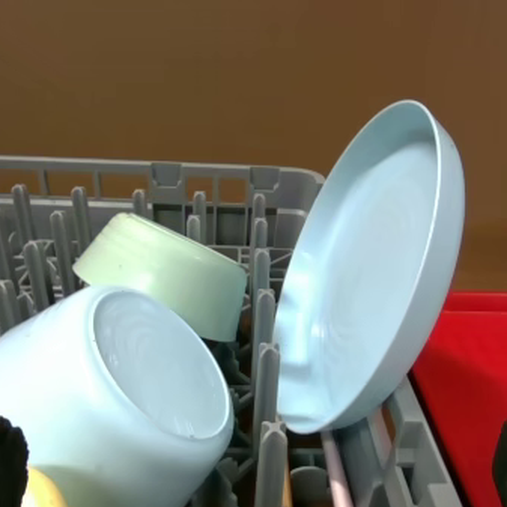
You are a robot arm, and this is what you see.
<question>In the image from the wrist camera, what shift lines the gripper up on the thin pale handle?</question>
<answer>Right by 1.6 inches, then down by 5.2 inches.</answer>
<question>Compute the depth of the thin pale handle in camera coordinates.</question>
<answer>9.7 inches.</answer>
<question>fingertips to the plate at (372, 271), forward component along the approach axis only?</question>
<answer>7.1 inches.</answer>
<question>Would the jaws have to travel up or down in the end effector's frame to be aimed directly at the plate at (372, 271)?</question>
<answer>Down.</answer>
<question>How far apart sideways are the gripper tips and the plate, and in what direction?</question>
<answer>Right by 2.5 inches.</answer>
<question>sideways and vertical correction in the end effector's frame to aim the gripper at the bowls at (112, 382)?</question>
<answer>Left by 2.2 inches, then down by 1.8 inches.</answer>
